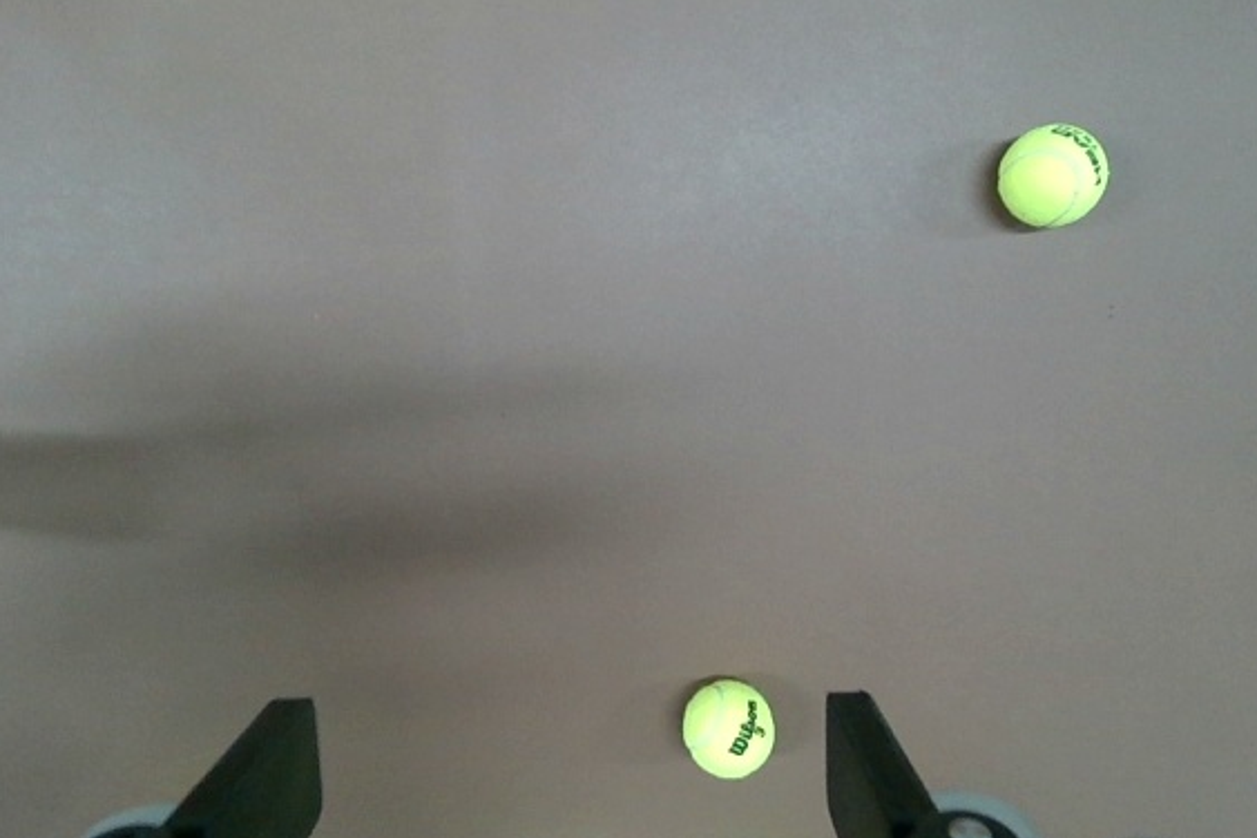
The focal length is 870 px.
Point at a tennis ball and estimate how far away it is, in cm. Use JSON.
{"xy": [1054, 170], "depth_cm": 54.8}
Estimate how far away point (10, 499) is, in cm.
65.8
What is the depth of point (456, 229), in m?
0.62
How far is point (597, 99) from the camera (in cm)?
60.1
